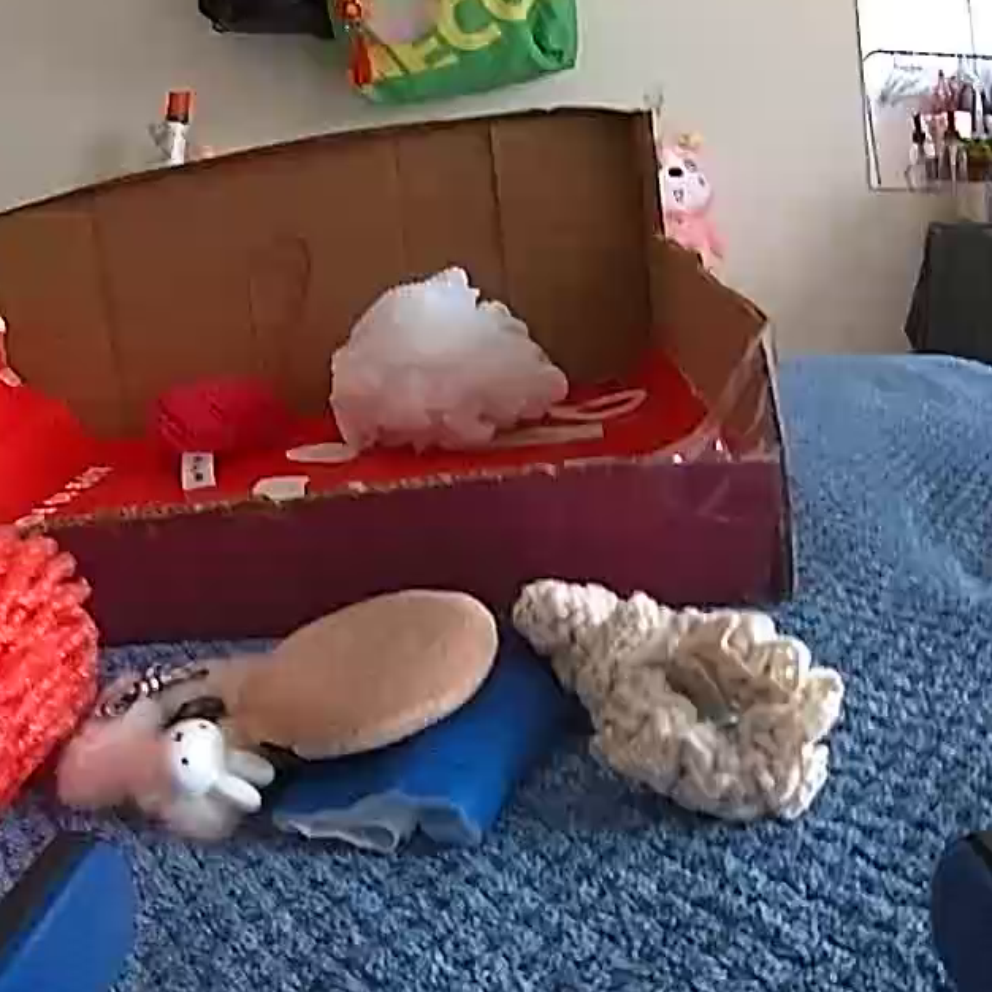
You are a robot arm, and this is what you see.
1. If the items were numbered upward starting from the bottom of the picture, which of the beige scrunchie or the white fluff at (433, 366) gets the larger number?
The white fluff
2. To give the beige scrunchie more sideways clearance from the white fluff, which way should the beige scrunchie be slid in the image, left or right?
Right
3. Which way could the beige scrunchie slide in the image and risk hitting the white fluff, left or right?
Left
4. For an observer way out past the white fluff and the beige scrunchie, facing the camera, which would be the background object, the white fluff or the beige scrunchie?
The beige scrunchie
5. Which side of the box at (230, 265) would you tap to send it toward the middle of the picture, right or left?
Left
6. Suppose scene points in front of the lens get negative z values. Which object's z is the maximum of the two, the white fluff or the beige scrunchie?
The beige scrunchie
